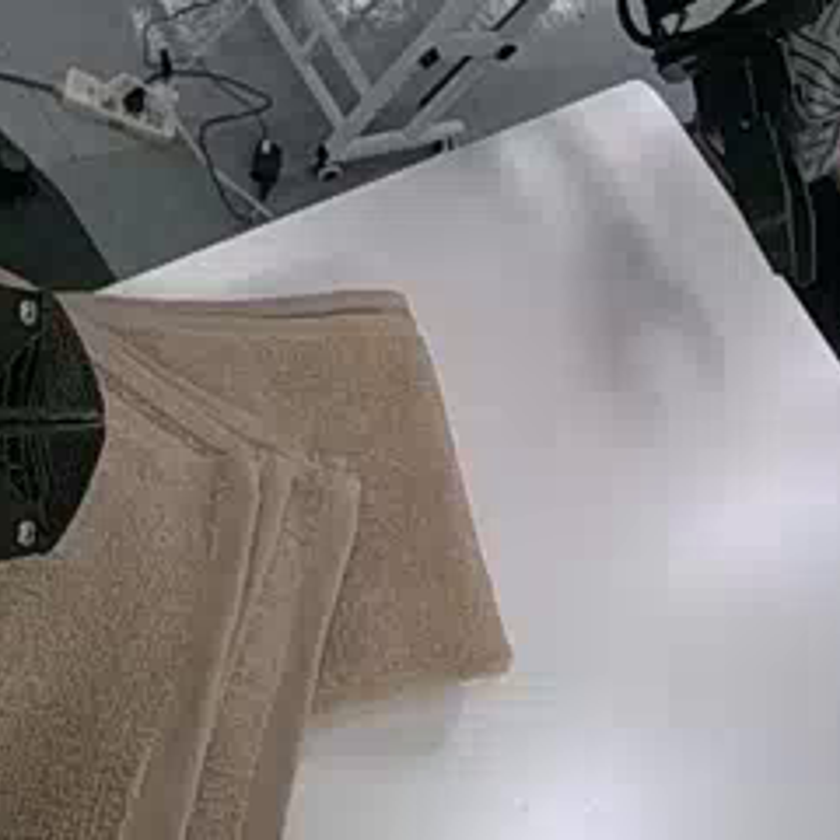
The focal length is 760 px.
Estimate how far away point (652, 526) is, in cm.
47.1
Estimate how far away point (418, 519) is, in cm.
34.6
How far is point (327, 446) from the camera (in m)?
0.332
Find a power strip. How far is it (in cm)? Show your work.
Location: (92, 96)
Edge pixels: (66, 88), (177, 118)
Apparent size = √((177 - 66)² + (118 - 88)²) = 115 px
Actual size ≈ 19.6 cm
Depth = focal length × actual size / apparent size = 760 × 19.6 / 115 = 129.5 cm
